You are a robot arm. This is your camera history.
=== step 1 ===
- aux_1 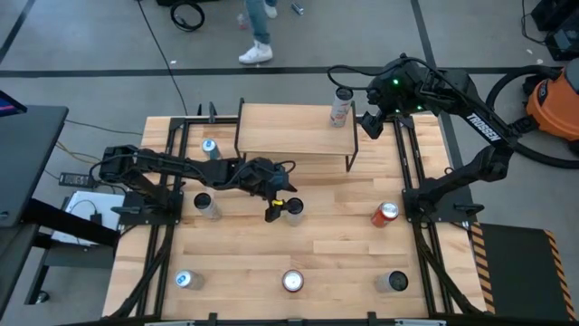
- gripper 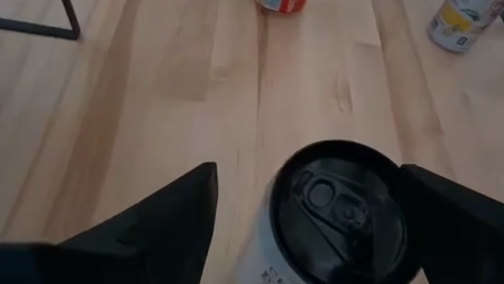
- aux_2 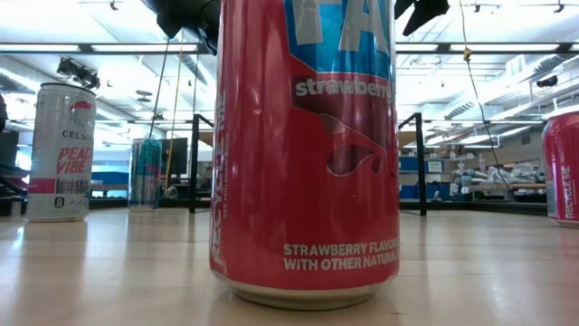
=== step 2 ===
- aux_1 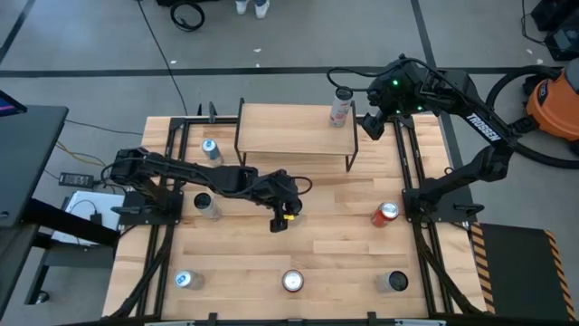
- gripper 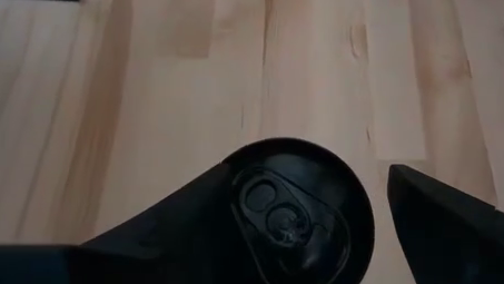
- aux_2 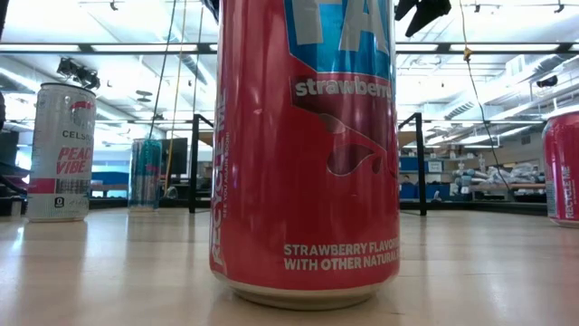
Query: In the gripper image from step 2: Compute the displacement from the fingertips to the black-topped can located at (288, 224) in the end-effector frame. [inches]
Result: Left: 0.4 inches, down: 0.4 inches and back: 0.2 inches.
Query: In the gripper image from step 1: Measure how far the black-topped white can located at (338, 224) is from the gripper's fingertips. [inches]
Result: Roughly 0.7 inches.
